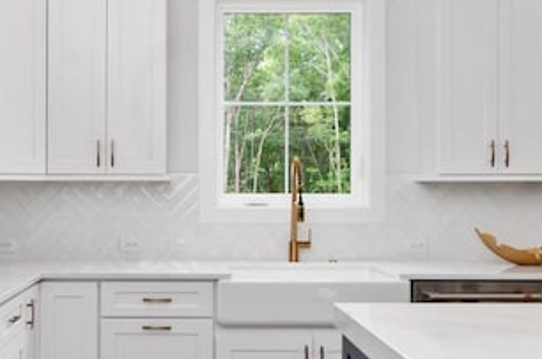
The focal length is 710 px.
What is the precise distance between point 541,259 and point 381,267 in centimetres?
80

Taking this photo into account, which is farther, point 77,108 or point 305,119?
point 305,119

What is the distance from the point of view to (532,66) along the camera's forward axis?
389 cm

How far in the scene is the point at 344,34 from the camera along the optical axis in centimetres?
426

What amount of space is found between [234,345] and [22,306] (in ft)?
3.33

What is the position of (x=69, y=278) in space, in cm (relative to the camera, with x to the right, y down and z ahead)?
(-94, 46, 320)

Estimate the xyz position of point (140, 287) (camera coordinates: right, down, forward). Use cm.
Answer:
(-61, 51, 326)

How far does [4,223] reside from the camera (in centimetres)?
375

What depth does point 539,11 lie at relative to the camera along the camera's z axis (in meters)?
3.90

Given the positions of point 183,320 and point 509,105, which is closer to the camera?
point 183,320

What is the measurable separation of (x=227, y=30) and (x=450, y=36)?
47.6 inches

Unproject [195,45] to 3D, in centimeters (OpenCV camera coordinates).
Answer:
(-43, -75, 402)

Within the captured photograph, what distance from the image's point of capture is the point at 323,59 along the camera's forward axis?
4253 millimetres

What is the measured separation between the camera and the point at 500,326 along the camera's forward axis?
178 centimetres

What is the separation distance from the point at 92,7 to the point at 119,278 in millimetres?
1409

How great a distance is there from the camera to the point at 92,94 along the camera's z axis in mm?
3588

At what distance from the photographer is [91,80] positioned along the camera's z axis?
11.8 feet

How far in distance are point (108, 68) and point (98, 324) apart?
1314 mm

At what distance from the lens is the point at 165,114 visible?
3693 mm

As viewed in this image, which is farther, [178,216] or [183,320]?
[178,216]

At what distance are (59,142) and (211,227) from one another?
3.22ft
